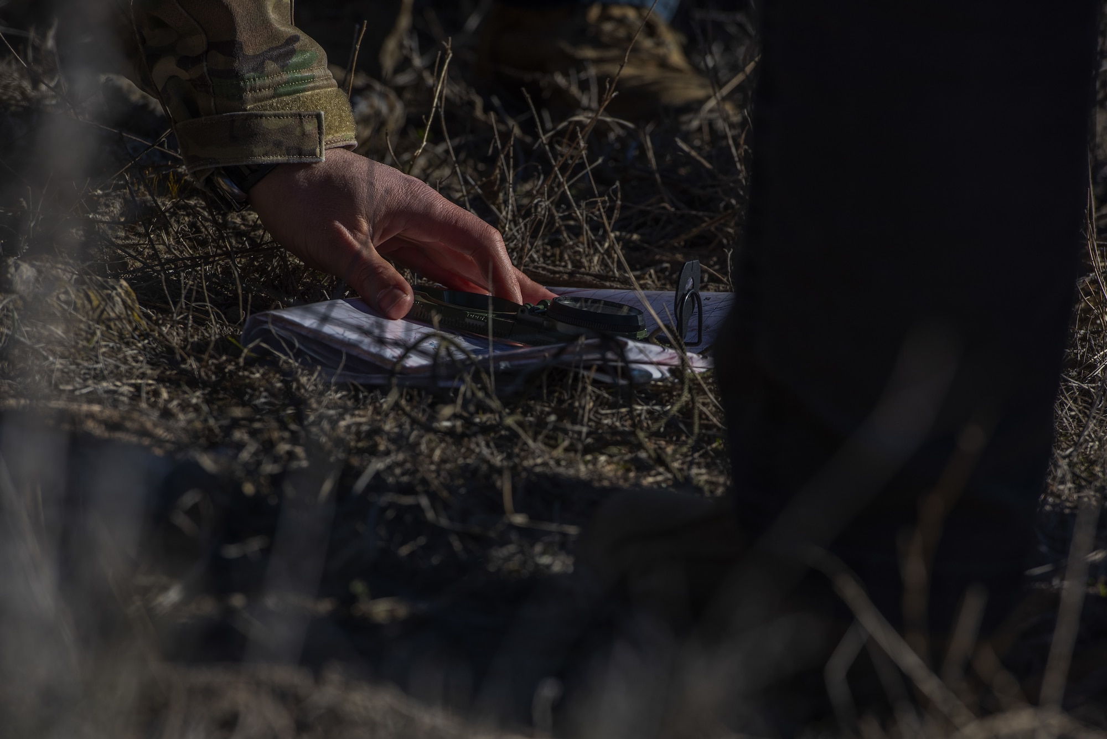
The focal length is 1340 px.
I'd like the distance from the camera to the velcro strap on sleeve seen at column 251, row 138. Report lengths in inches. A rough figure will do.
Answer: 32 in
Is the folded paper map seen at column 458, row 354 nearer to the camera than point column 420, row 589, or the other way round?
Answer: Point column 420, row 589
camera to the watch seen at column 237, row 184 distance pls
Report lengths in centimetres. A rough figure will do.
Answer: 84 cm
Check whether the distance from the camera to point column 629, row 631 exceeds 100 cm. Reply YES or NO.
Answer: NO
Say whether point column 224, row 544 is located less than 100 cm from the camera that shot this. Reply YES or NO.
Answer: YES
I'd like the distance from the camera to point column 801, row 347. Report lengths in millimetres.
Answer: 549 mm
